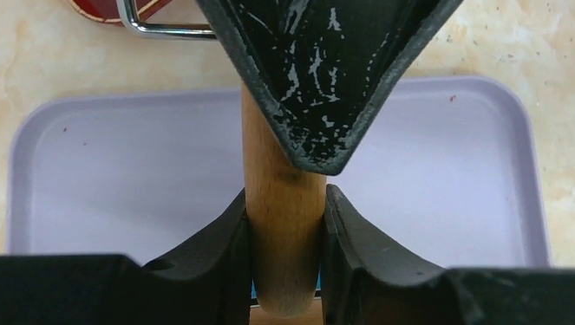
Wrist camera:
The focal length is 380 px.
From the viewpoint of this shot, is the spot at pixel (89,269) under 2 cm away?
no

Is it the case that the spot at pixel (301,186) is closer to the camera than the spot at pixel (502,228)?
yes

Say the depth of the spot at pixel (49,150). Use centimetres.
23.0

what is distance of the spot at pixel (461,238) to the camera
Use centimetres.
22.4

Roughly how far is the spot at pixel (502,228) from the spot at pixel (6,116) in the actual scene? Use centimetres.
31.4

Can you tell how far the spot at pixel (517,62) is from the camera? Use centimetres.
23.7

So how far is the spot at pixel (89,269) from the spot at pixel (461,238)? Use centimetres.
22.9

